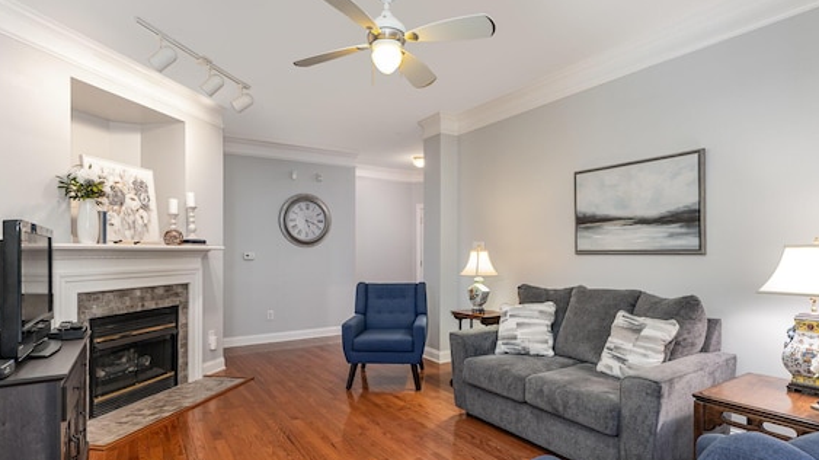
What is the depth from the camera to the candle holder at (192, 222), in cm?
419.5
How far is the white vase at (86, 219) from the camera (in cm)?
324.0
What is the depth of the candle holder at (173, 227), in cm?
397.4
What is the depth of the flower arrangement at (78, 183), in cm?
316.6
